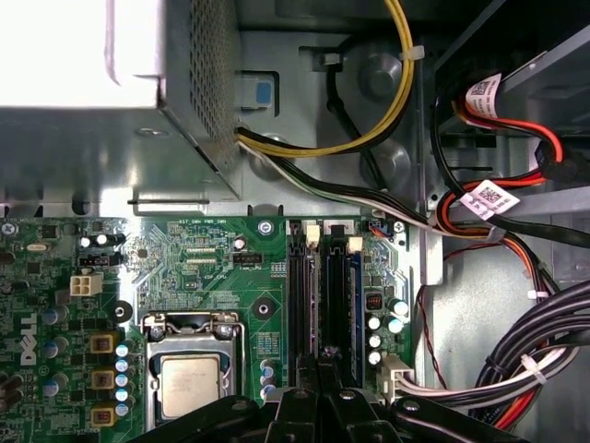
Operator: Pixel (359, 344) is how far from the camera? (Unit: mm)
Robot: Around 182 millimeters.
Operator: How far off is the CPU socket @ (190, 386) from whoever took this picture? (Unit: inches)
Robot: Around 7.3 inches.
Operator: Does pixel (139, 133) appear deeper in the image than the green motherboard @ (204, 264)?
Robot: No.
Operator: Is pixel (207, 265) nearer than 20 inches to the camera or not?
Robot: Yes.
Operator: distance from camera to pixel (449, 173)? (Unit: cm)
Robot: Around 14.3 centimeters.
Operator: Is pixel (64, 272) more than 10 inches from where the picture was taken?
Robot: No.
